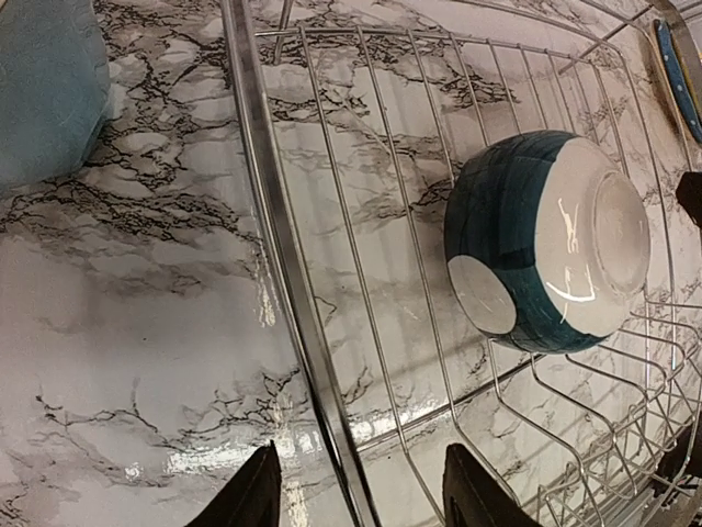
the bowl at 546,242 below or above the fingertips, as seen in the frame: Above.
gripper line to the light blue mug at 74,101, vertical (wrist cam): 10 cm up.
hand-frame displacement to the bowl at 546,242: 7 cm right, then 4 cm up, then 6 cm forward.
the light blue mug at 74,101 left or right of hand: Left.
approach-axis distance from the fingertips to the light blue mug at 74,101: 5 cm.
